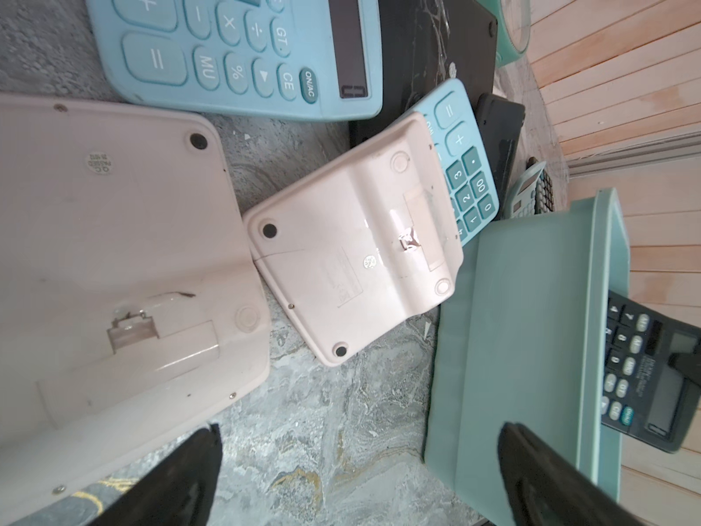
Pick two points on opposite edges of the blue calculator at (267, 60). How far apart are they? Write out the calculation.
True span ≈ 14.1 cm
Opposite edges: (101, 60), (381, 60)
Span in pixels = 381 - 101 = 280 px
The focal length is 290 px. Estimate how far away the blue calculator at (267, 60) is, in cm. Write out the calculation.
Depth = focal length · true span / span in pixels = 290 · 14.1 / 280 = 14.6 cm
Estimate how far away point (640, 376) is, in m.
0.280
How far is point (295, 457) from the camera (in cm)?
20.0
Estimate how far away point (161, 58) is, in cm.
13.1
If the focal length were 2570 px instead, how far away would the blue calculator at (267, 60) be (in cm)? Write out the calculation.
Depth = focal length · true span / span in pixels = 2570 · 14.1 / 280 = 129.4 cm
